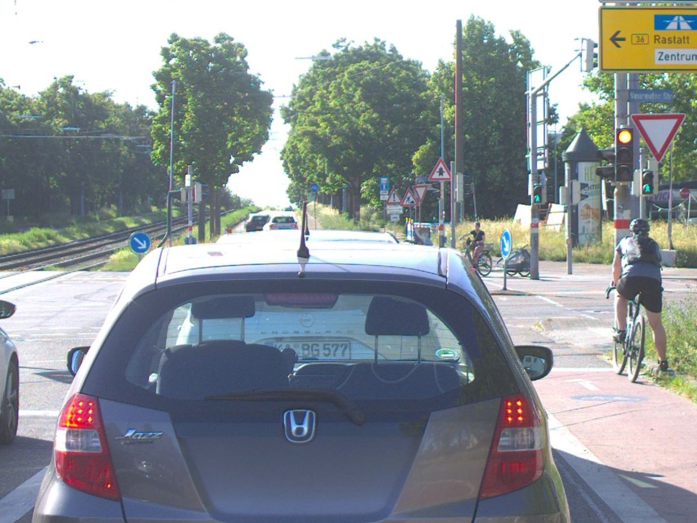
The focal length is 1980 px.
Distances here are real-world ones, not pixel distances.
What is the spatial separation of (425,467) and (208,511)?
2.10 ft

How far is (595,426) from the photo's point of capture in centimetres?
1607

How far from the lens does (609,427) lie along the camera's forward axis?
1604 cm

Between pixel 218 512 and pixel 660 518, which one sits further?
pixel 660 518

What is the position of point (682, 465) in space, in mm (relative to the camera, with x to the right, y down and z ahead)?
(2294, 1393, 13529)

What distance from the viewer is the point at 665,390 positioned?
19.8 m

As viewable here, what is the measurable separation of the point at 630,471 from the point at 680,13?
58.3ft

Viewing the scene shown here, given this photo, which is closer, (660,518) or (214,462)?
(214,462)

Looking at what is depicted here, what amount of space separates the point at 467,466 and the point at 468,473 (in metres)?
0.02

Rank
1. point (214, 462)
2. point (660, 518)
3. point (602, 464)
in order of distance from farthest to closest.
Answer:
point (602, 464) > point (660, 518) > point (214, 462)

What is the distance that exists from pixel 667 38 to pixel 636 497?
61.9 ft

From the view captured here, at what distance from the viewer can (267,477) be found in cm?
576

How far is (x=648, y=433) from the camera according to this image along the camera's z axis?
15622 millimetres

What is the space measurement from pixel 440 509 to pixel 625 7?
2475 cm

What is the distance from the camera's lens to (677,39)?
2985 cm

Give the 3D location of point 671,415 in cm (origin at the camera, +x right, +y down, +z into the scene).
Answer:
(281, 133, 1708)

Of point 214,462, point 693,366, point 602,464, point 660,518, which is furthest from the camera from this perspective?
point 693,366

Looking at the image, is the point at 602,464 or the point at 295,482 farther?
the point at 602,464

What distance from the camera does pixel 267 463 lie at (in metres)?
5.85

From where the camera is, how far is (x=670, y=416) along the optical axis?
17.2 metres

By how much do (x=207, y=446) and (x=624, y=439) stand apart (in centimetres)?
973

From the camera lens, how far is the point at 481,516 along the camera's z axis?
18.9 feet

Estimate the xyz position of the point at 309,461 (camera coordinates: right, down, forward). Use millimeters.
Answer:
(-112, 578, 5750)
